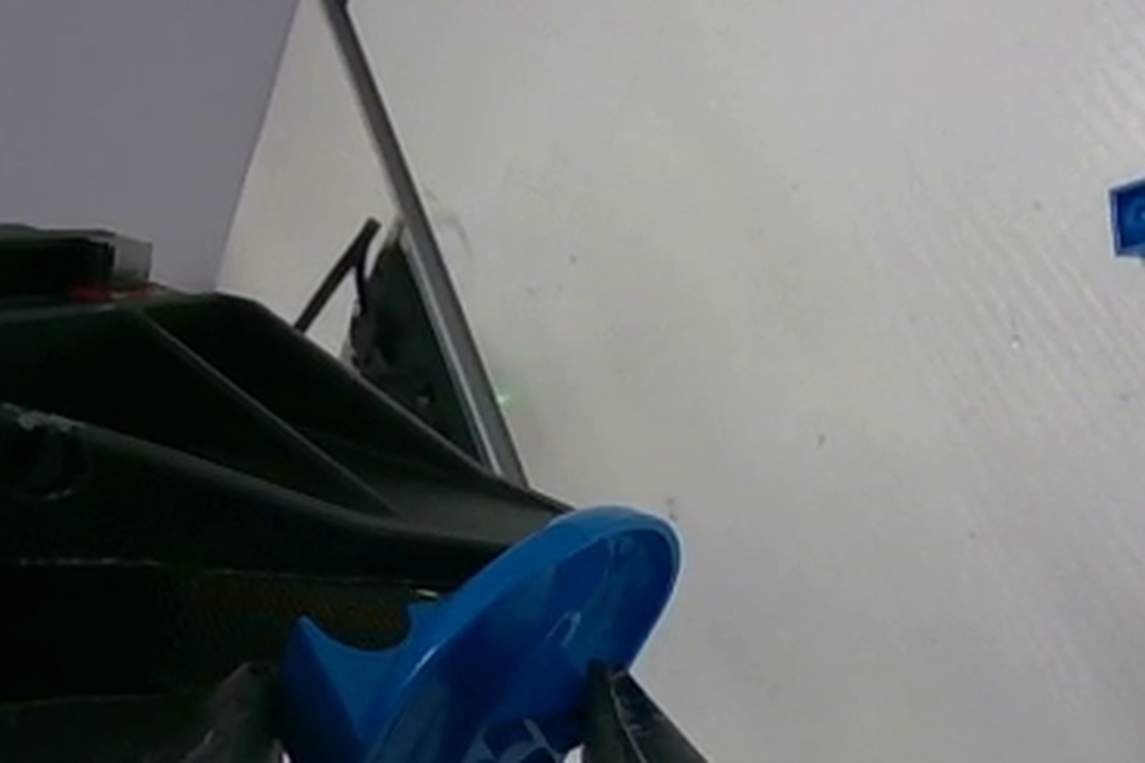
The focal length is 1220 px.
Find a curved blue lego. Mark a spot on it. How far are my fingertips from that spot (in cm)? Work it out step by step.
Where the fingertips would meet: pixel (430, 684), depth ≈ 14.9 cm
Curved blue lego: pixel (482, 665), depth ≈ 12.9 cm
Forward = object depth − fingertip depth = 12.9 − 14.9 = -2.0 cm
Right of the fingertips ≈ 0.6 cm
Down from the fingertips ≈ -0.5 cm
Straight-line distance = √(forward² + right² + down²) = √((-2.0)² + 0.6² + (-0.5)²) = 2.1 cm
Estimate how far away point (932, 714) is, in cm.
35.3
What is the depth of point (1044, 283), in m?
0.308
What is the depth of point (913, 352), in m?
0.347
